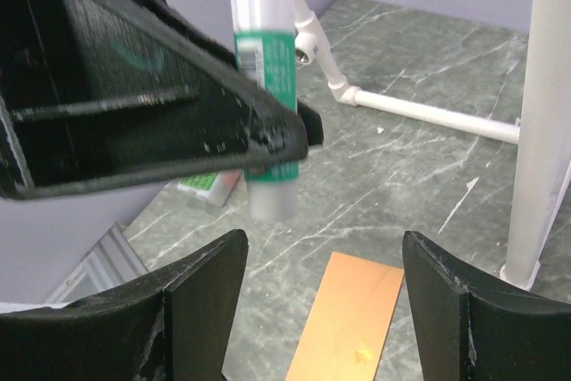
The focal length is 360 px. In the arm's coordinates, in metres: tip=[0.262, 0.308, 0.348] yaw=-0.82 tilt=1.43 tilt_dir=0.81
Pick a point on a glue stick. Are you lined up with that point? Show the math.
Glue stick: at (263, 16)
Spot straight below the gripper: (325, 238)
Error right in the image: about 0.011 m (measured in the arm's xy plane; from this camera angle, the point appears left of the landing spot)
Error up in the image: about 0.038 m
Image right, in the arm's axes = (cos(yaw), sin(yaw)) = (cos(-0.82), sin(-0.82)) = (0.682, -0.731)
Image up, in the arm's axes = (-sin(yaw), cos(yaw)) = (0.731, 0.682)
Move = error right * image right + error up * image up = 0.011 * (0.682, -0.731) + 0.038 * (0.731, 0.682) = (0.035, 0.018) m
Goal = tip + move = (0.262, 0.308) + (0.035, 0.018) = (0.297, 0.326) m
Distance to move = sqrt(0.035^2 + 0.018^2) = 0.039 m
Lined up (within 0.02 m)? 0.039 >= 0.02, so no
